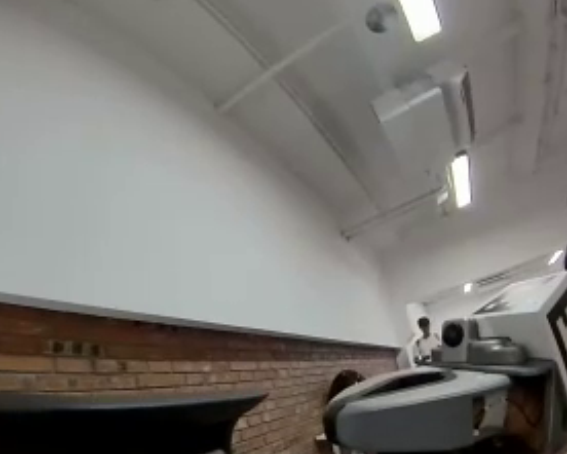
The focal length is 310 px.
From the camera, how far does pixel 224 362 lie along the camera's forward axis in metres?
1.467

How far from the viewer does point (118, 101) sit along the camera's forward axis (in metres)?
1.489

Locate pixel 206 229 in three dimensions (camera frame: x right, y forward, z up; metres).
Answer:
(-0.416, 1.666, -0.003)

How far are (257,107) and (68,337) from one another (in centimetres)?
225.8

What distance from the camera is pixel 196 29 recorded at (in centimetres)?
195.2

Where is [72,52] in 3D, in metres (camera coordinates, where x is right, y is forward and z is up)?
(-1.019, 1.341, 0.948)

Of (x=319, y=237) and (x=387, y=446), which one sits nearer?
(x=387, y=446)

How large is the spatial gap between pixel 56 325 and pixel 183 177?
104.8 centimetres

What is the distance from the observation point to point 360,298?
358.9cm

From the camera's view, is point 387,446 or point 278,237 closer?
point 387,446

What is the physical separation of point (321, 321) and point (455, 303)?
10.826 ft

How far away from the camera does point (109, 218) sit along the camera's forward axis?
115.0 centimetres

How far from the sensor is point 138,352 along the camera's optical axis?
1.079 m

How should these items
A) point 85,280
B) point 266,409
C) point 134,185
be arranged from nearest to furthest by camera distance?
point 85,280, point 134,185, point 266,409

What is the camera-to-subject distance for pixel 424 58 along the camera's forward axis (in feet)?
8.675

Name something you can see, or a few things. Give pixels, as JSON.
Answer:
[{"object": "backrest", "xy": [52, 446]}]

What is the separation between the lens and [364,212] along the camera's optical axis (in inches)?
167.14

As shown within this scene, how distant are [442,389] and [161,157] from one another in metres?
1.694
